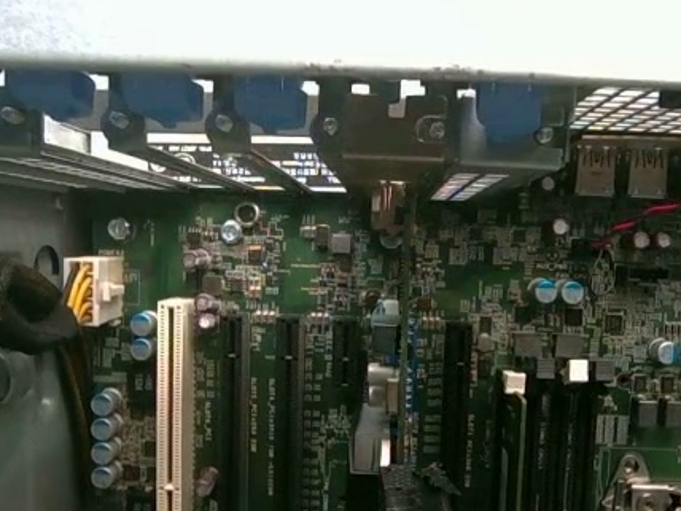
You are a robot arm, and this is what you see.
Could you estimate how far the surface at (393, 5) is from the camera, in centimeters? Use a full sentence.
In this image, the depth of the surface at (393, 5) is roughly 7.9cm.
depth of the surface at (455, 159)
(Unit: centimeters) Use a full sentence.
From the viewpoint of this photo, the surface at (455, 159) is 12.0cm away.
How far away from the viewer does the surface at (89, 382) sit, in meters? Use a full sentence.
The estimated depth of the surface at (89, 382) from the camera is 0.235m.
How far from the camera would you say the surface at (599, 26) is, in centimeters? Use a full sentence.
Relative to the camera, the surface at (599, 26) sits at a depth of 7.7cm.
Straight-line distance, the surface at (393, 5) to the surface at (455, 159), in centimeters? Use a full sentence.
A string stretched from the surface at (393, 5) to the surface at (455, 159) would measure 4.6cm.
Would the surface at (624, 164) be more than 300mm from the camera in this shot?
no
